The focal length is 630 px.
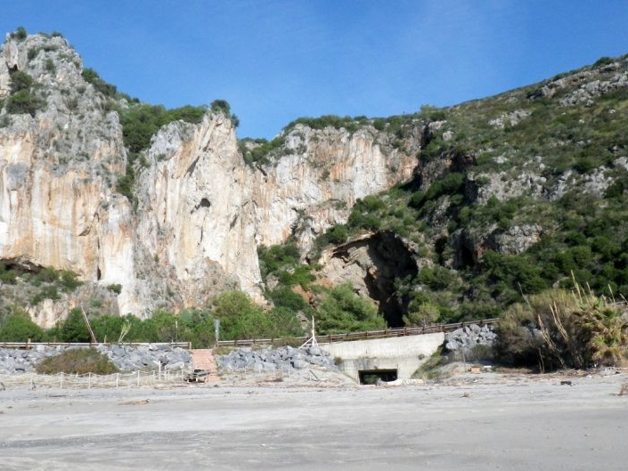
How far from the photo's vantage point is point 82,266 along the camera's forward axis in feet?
159

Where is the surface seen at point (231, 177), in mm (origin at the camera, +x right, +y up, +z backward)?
(-8263, 5776, -63108)

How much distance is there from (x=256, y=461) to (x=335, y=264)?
63.0 m

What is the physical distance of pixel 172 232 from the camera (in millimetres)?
55505

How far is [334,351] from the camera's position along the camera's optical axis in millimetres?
37596

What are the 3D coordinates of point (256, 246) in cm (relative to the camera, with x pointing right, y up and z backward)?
(-620, -114, -6774)

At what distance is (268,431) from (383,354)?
27486mm

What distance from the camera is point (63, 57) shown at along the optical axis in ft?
186

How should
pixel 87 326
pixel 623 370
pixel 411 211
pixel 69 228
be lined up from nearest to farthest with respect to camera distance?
pixel 623 370 → pixel 87 326 → pixel 69 228 → pixel 411 211

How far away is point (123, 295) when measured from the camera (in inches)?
1928

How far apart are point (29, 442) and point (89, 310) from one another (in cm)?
3624

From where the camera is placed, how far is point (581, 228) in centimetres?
5242

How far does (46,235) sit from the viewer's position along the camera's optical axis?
47.9 meters

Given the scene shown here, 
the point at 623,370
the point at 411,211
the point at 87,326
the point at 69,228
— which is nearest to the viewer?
the point at 623,370

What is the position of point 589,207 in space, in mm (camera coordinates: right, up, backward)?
(23572, 2441, -54237)

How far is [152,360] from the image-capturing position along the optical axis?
99.5 ft

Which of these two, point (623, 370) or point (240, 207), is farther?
point (240, 207)

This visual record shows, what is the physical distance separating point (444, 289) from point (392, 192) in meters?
21.8

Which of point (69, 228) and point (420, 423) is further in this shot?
point (69, 228)

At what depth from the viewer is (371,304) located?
201 ft

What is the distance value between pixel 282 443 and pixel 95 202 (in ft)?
142

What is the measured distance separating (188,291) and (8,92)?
22.7 metres

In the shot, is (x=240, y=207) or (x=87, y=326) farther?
(x=240, y=207)
